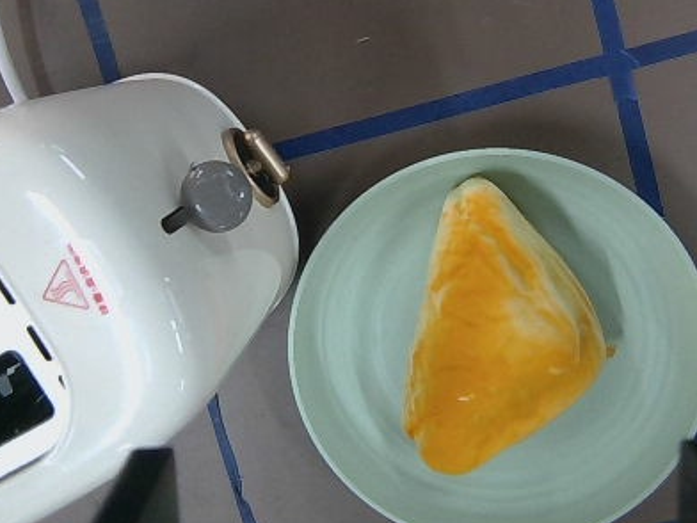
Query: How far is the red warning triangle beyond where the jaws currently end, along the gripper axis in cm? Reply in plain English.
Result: Ignoring sideways offset, the red warning triangle is ahead of the fingertips along the approach axis by 9.8 cm.
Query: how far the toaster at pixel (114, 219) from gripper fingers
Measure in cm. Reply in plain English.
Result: The toaster is located 13.6 cm from the end effector's fingertips.
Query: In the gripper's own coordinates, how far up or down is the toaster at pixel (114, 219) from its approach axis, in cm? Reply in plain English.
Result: For the arm to point straight at the toaster at pixel (114, 219), its up/down shift in the tool frame is 2.9 cm up.
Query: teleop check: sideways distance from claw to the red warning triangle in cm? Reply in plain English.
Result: Taken left-right from the claw, the red warning triangle is located 10.5 cm to the left.
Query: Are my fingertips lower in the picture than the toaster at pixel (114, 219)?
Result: Yes.
